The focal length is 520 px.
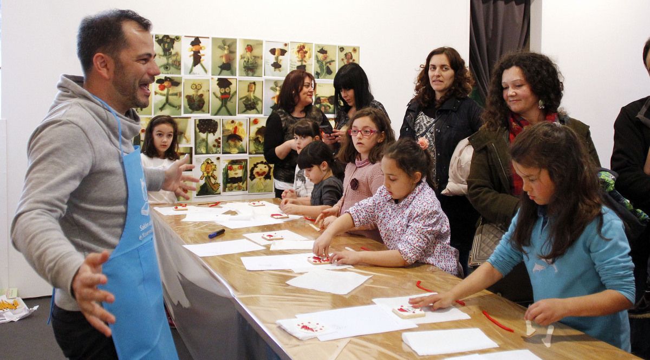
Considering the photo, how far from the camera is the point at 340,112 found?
3.68 meters

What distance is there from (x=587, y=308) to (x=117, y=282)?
4.23 ft

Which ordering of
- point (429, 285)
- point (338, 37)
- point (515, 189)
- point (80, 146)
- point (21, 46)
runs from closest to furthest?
point (80, 146), point (429, 285), point (515, 189), point (21, 46), point (338, 37)

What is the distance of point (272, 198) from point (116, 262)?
2.49 m

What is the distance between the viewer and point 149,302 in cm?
150

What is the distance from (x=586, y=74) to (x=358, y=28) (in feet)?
7.85

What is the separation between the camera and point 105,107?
1.40 meters

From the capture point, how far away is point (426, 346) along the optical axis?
1309 millimetres

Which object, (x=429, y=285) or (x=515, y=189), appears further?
(x=515, y=189)

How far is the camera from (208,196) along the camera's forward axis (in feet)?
14.4

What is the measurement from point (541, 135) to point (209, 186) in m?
3.26

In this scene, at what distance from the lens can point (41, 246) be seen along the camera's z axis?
1059mm

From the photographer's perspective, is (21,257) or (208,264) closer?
(208,264)

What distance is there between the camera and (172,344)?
172cm

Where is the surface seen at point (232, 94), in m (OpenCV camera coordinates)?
(-0.79, -0.73, 4.40)

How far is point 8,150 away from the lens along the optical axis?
3910 millimetres

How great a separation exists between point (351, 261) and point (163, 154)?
2344 millimetres

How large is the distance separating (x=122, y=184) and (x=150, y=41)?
0.43 m

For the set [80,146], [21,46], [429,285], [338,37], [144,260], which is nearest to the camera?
[80,146]

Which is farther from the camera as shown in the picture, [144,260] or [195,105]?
[195,105]

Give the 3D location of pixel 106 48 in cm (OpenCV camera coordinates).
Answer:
(-60, -36, 141)

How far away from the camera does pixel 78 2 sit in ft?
13.0

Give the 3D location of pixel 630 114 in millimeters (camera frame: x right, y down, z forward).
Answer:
(1472, -315, 2494)
